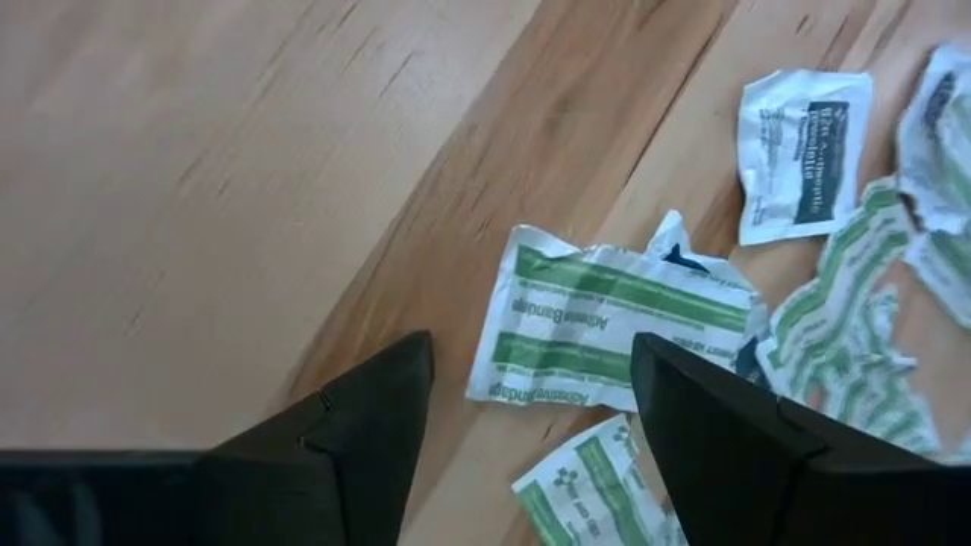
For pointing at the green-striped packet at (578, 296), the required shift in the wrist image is up.
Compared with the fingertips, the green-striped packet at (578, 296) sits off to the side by 9 mm to the right.
